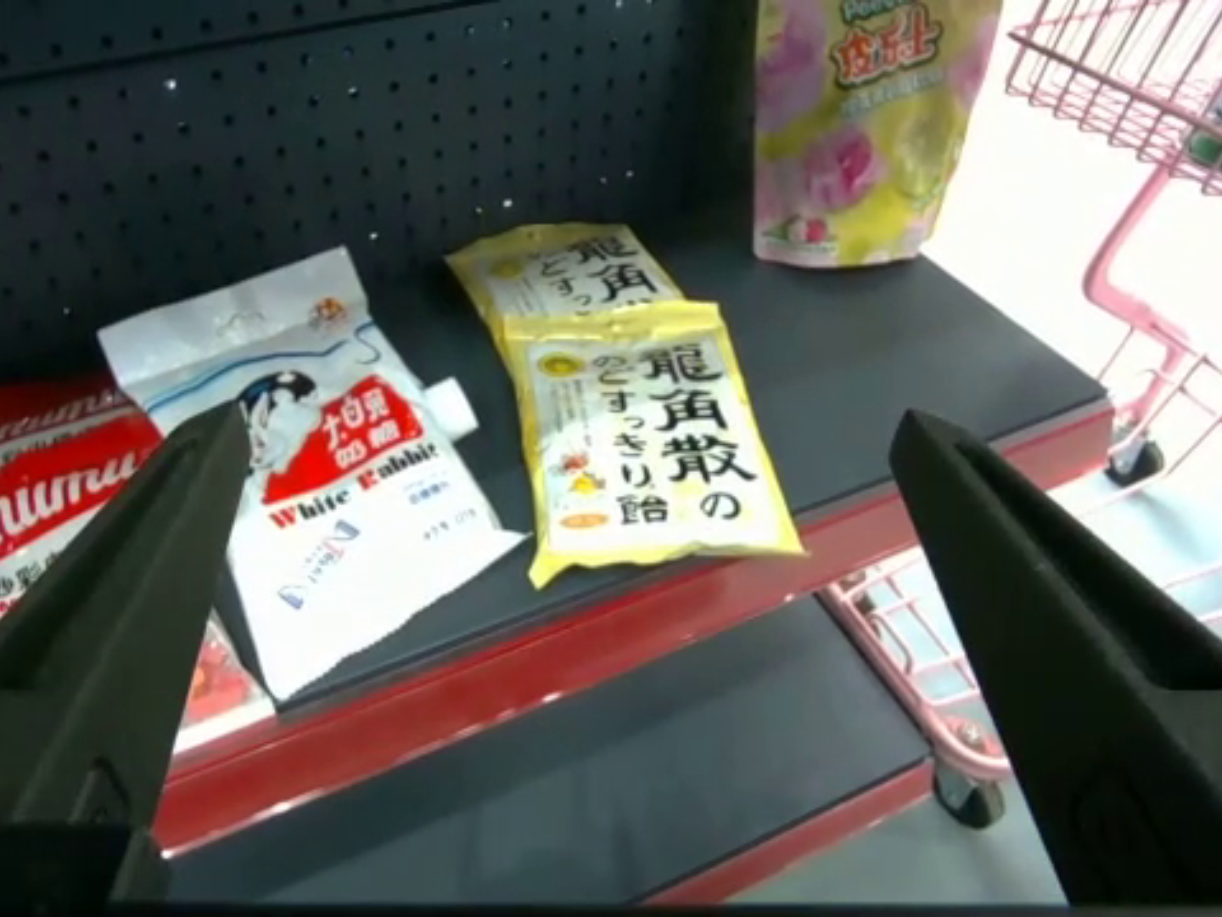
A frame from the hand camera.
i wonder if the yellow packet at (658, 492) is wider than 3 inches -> yep
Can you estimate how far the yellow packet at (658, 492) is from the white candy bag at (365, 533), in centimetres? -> 14.5 centimetres
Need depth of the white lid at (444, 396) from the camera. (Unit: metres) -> 0.456 metres
